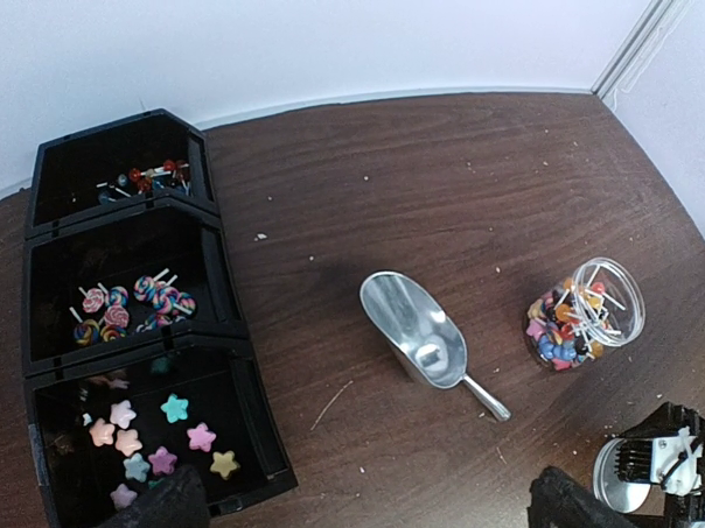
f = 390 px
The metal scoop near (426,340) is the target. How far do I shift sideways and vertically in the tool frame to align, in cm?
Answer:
right 5.1 centimetres; down 9.2 centimetres
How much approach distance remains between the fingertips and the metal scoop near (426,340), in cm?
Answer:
about 22.9 centimetres
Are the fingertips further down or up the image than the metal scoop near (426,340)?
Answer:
down
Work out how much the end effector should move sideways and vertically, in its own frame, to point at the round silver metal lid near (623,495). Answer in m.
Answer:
right 0.277 metres; down 0.247 metres
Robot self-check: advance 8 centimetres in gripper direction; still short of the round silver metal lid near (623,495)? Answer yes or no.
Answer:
yes
